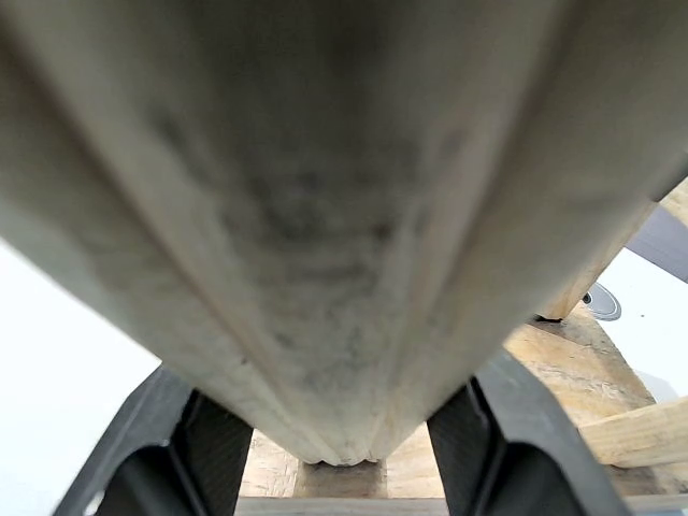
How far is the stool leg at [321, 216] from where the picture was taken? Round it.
approx. 4 centimetres
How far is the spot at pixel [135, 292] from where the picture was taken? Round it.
approx. 4 centimetres
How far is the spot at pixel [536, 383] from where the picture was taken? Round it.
approx. 6 centimetres
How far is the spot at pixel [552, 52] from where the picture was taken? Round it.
approx. 3 centimetres
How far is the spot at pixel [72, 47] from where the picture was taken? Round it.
approx. 3 centimetres
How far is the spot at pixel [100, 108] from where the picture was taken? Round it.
approx. 3 centimetres
